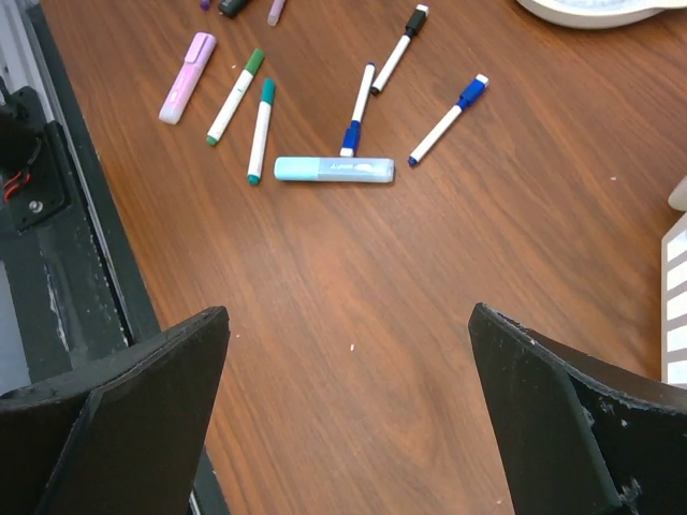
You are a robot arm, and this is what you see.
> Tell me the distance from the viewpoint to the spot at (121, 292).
Around 443 mm.
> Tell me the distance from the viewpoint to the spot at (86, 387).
Around 76 mm.
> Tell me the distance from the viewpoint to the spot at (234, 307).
Around 408 mm.
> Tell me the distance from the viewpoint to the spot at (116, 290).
Around 446 mm.
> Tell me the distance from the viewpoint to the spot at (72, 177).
Around 492 mm.
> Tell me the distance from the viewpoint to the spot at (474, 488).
Around 324 mm.
